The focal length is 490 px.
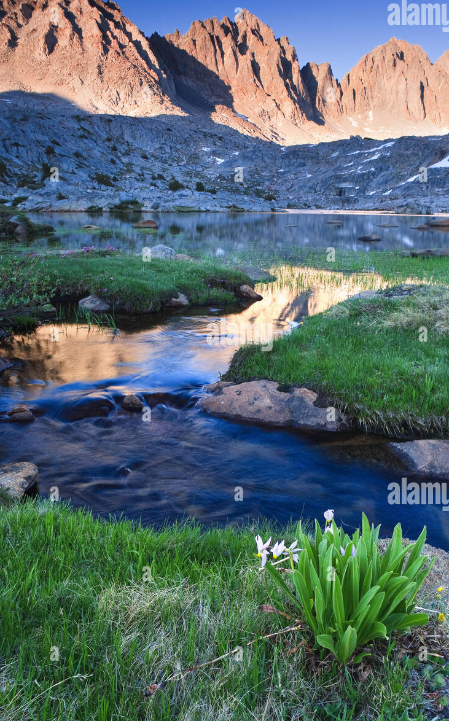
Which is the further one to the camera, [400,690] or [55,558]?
[55,558]

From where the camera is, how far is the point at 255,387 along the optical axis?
34.2 ft

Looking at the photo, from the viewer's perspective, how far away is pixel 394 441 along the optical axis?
347 inches

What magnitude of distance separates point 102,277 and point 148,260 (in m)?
4.75

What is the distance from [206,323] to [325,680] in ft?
49.9

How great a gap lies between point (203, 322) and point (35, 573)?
14.4 meters

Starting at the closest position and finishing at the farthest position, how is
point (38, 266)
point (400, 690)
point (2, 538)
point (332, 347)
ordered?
point (400, 690) → point (2, 538) → point (332, 347) → point (38, 266)

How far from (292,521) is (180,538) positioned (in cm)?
200

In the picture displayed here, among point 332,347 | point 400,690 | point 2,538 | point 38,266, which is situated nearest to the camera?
point 400,690

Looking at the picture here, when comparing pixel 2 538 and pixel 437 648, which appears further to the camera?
pixel 2 538

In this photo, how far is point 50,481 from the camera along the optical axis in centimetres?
749

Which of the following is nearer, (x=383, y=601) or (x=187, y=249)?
(x=383, y=601)

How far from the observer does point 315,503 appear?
6.98m

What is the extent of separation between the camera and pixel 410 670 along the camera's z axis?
2969 millimetres

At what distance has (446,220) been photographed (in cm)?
6811

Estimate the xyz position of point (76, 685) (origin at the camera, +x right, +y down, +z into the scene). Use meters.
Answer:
(-0.88, 1.93, 2.90)

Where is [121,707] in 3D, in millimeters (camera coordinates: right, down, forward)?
(-583, 1978, 2775)

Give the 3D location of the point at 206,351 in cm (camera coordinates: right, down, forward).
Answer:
(-52, -26, 1436)

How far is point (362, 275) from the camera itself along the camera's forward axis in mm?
26244

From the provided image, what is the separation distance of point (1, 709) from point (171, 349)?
1201cm

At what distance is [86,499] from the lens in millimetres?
6963

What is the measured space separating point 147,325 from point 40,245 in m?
16.5

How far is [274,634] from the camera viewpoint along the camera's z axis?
124 inches
